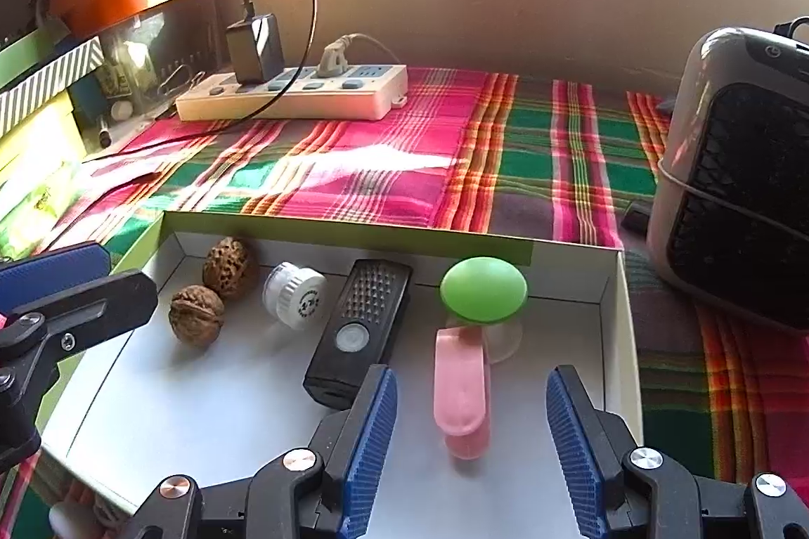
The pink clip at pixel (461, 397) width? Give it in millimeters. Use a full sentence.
The real width of the pink clip at pixel (461, 397) is roughly 19 mm.
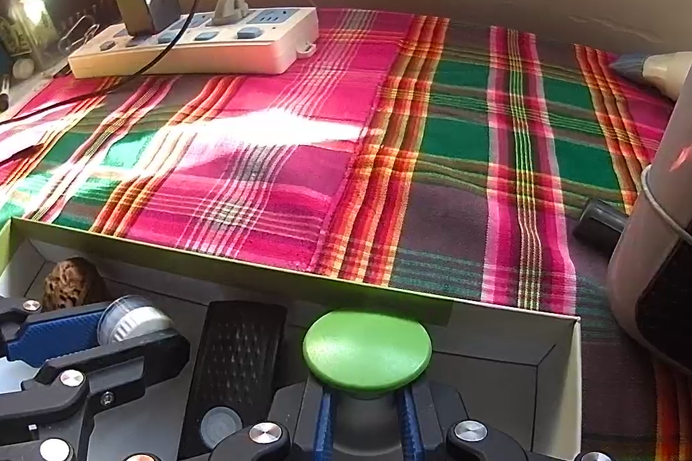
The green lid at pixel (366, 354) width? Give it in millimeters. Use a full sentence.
The real width of the green lid at pixel (366, 354) is roughly 32 mm.
